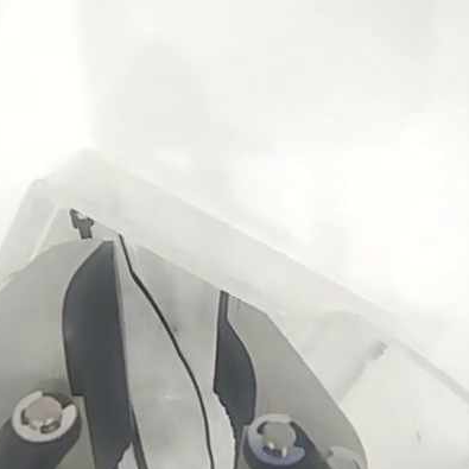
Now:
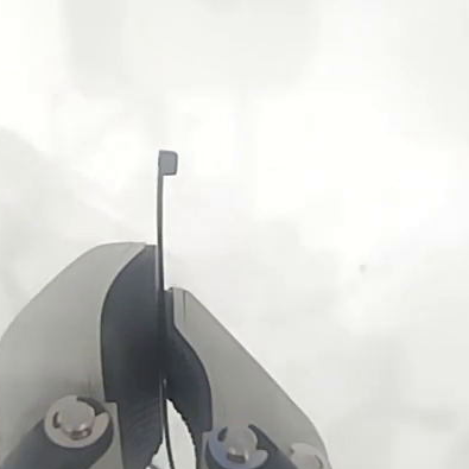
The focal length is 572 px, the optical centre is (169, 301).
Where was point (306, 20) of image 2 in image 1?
out of view
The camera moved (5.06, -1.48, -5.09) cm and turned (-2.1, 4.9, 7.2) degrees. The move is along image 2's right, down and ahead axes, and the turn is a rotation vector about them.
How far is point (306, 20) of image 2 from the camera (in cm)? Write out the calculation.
Same point in image 1: out of view, so can't triangulate
Depth ~ 16.6 cm
